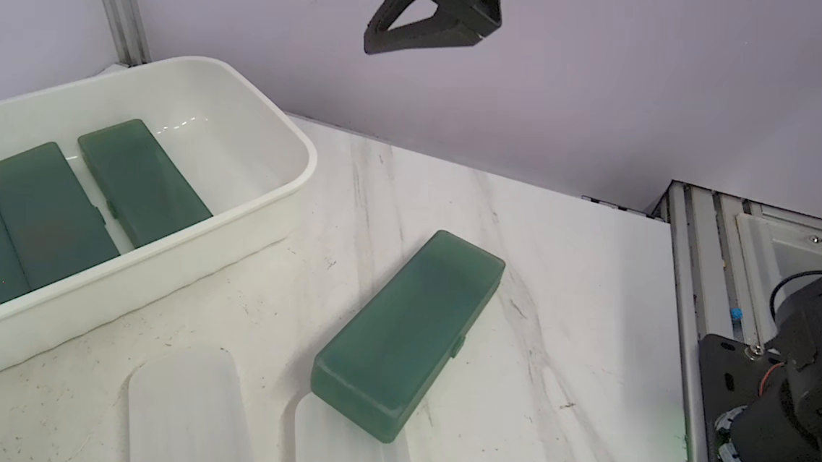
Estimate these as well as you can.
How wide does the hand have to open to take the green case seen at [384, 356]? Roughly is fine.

3 inches.

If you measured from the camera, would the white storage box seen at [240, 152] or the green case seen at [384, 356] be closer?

The green case.

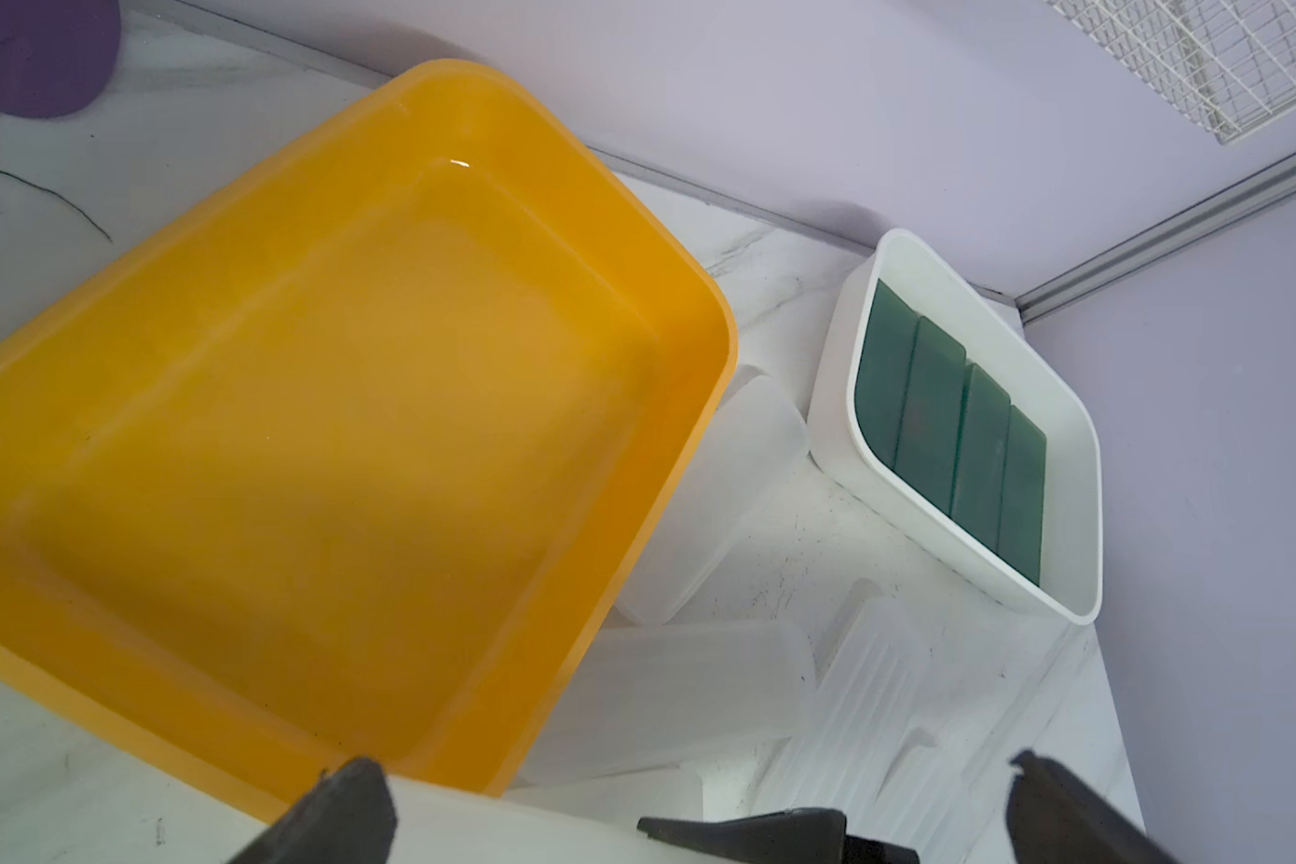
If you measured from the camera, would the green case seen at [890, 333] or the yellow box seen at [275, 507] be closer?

The yellow box.

